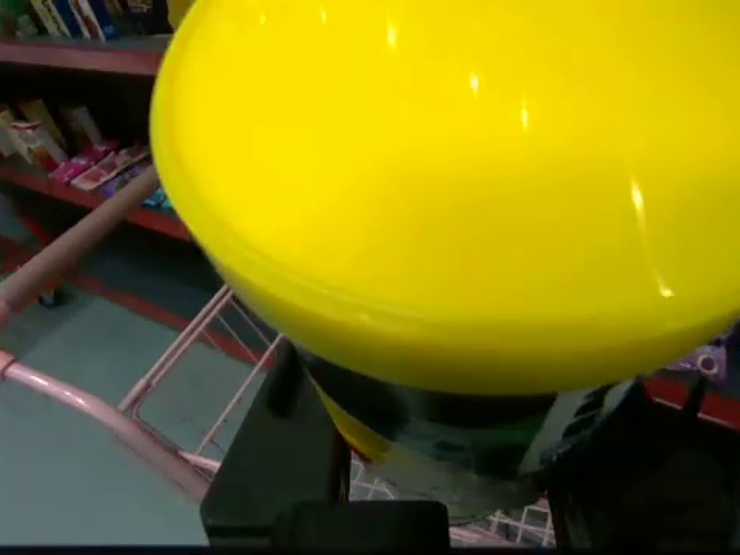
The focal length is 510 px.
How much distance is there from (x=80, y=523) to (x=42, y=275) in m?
1.163

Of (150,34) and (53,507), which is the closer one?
(150,34)

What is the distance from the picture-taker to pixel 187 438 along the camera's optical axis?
1.447m

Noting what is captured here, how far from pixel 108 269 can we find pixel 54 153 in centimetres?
47.2

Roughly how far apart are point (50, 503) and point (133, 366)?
0.431 metres

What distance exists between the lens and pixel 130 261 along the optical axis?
189.9 centimetres

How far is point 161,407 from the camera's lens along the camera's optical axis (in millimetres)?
1544

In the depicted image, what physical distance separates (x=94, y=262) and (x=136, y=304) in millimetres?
310

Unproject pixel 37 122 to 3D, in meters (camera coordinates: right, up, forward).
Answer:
(-0.991, 0.463, 1.563)

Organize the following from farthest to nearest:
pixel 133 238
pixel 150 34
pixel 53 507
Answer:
pixel 133 238
pixel 53 507
pixel 150 34

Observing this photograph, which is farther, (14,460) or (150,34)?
(14,460)

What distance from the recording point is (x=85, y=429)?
5.064ft

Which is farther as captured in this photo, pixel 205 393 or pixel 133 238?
pixel 133 238

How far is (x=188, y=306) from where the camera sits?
1662 mm

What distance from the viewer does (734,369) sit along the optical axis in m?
0.668

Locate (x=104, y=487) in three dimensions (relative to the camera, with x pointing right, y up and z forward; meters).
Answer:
(-0.730, -0.583, 1.409)

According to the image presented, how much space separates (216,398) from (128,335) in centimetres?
47.4

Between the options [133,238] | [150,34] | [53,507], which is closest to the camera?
[150,34]

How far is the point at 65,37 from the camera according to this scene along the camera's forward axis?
109.6 cm

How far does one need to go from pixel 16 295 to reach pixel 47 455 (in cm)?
130.3

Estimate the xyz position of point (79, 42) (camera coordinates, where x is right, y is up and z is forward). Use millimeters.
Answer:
(-573, 466, 1033)

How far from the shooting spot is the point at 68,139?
1.601 metres

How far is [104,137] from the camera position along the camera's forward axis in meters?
1.619
